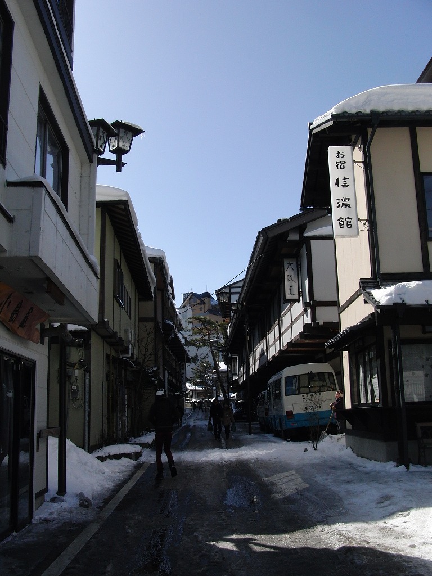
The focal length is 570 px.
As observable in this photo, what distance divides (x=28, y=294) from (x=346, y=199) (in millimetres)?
7777

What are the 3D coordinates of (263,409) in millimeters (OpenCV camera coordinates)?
(2295, 5852, 27688)

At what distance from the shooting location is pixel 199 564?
547cm

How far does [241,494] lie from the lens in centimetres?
937

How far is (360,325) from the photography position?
38.0ft

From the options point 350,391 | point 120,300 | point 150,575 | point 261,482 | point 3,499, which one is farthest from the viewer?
point 120,300

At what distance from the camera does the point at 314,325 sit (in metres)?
19.5

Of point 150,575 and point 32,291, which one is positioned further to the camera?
point 32,291

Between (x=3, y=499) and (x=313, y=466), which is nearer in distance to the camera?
(x=3, y=499)

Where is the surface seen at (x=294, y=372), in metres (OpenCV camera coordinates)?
(2.79, 3.01, 20.38)

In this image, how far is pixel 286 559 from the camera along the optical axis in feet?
18.2

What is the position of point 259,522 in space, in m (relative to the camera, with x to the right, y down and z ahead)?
(0.55, 2.95, 7.23)

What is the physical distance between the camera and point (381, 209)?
40.4 ft

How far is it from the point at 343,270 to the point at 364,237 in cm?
227

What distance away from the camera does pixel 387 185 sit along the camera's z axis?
12406 millimetres

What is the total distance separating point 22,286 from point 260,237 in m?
16.6

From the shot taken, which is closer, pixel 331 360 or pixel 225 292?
pixel 331 360

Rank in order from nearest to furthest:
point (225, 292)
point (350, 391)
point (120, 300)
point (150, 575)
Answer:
point (150, 575) < point (350, 391) < point (120, 300) < point (225, 292)

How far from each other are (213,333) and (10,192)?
48.2 m

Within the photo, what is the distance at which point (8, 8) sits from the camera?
21.0 ft

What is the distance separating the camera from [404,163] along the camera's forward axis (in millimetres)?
12531

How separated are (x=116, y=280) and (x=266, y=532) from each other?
14.9m

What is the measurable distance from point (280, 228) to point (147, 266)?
619 centimetres
